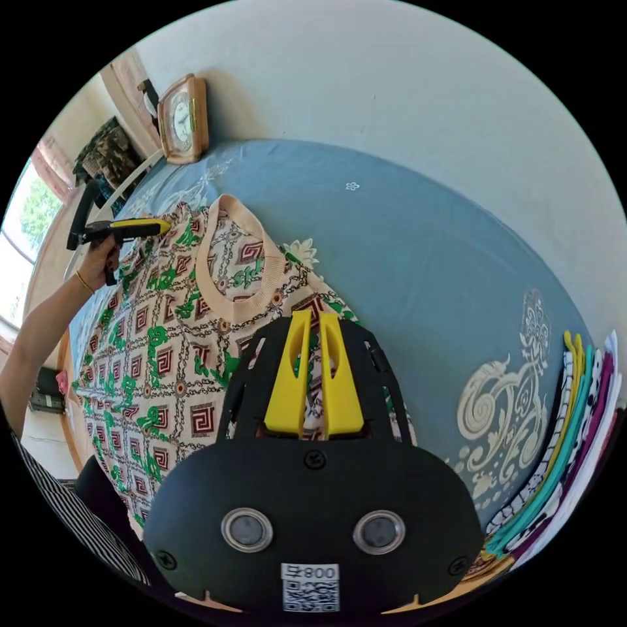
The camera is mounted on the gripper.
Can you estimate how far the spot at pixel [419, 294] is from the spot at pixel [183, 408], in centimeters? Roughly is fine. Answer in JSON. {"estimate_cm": 39}
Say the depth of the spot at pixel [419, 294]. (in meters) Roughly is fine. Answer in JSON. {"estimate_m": 0.23}
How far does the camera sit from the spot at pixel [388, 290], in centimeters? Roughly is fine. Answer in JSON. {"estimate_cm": 23}
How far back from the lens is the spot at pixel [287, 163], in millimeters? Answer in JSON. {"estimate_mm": 357}
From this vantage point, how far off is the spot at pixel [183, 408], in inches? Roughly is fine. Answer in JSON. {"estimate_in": 9}
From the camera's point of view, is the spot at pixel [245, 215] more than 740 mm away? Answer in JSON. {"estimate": false}
